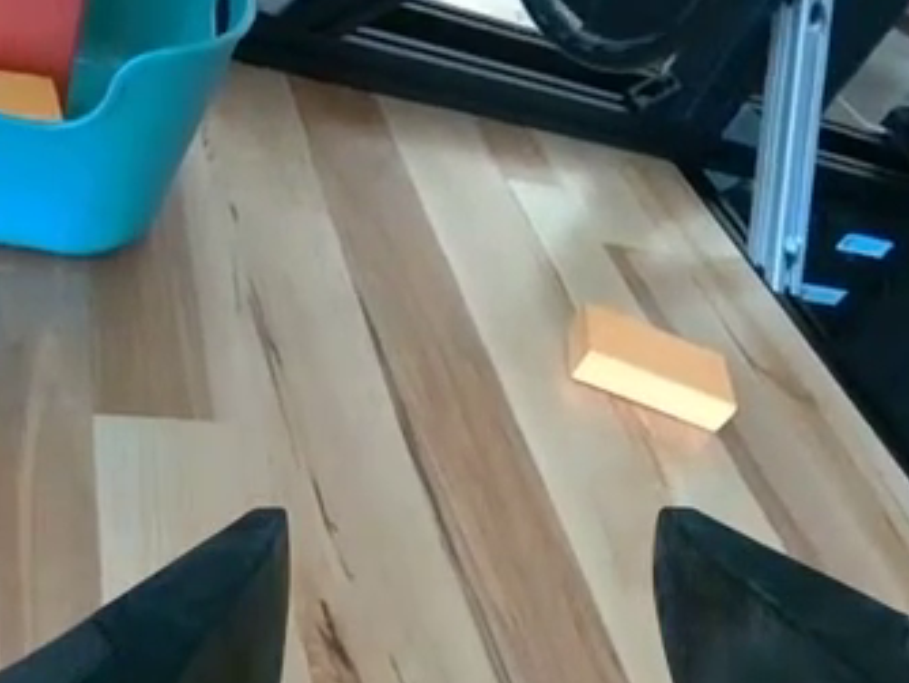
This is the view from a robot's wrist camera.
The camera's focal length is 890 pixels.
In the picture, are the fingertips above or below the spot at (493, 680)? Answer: above
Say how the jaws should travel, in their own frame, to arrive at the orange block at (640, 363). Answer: 2.9 inches to the right, 1.5 inches down and 8.0 inches forward
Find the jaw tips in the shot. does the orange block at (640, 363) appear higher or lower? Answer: higher
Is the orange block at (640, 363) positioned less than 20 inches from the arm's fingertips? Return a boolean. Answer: true
